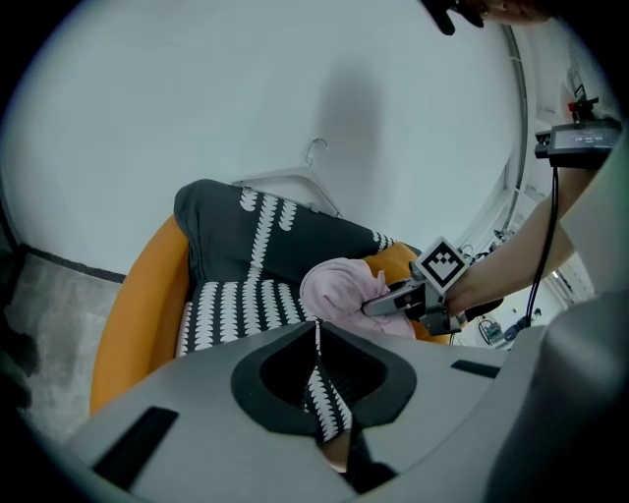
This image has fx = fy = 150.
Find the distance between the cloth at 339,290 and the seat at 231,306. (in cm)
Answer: Looks like 33.9 centimetres.
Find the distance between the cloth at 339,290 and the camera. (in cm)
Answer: 23.8 centimetres from the camera.
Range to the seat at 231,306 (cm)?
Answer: That's 38.9 centimetres.
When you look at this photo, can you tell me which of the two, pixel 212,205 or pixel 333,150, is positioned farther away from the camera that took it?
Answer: It would be pixel 333,150.
